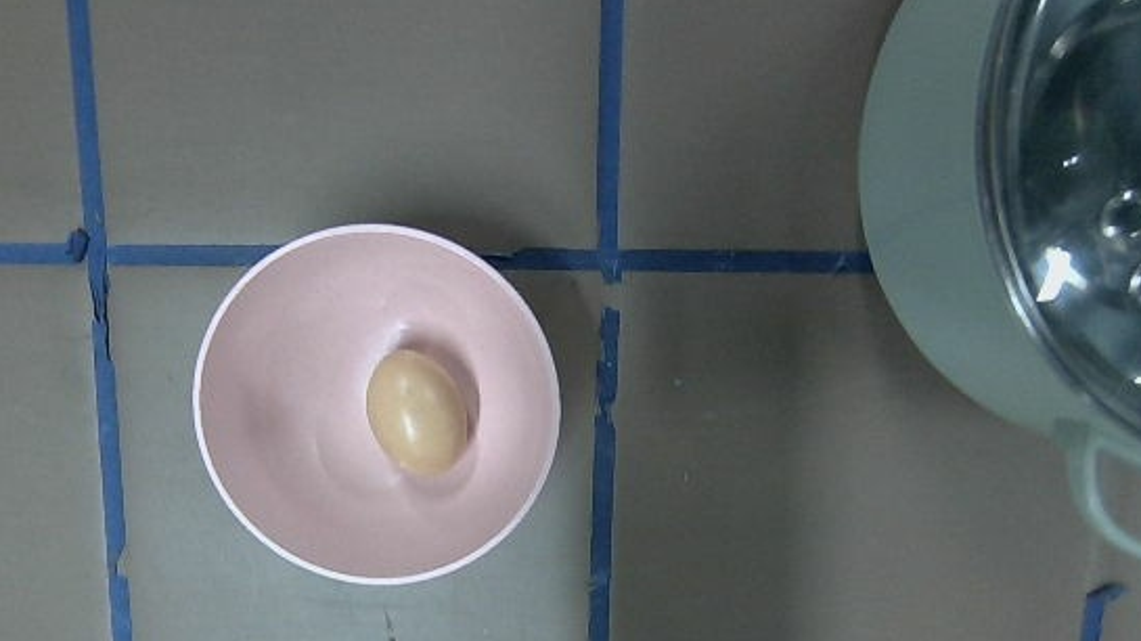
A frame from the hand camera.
[request] How far should the jaws open to grab the egg at (413, 399), in inches?
[reply] 1.7 inches.
[request] Give me the depth of the egg at (413, 399). In inches, please.
[reply] 16.6 inches.
